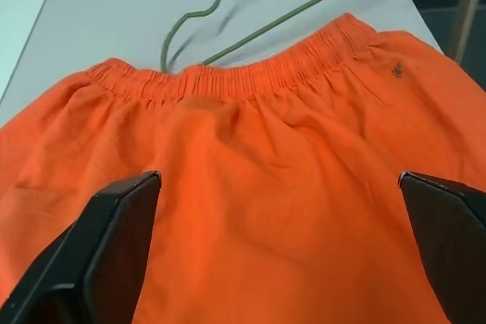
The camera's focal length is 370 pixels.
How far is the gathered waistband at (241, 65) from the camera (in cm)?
27.6
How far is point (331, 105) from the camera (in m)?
0.241
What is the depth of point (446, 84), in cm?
21.7
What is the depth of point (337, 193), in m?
0.203
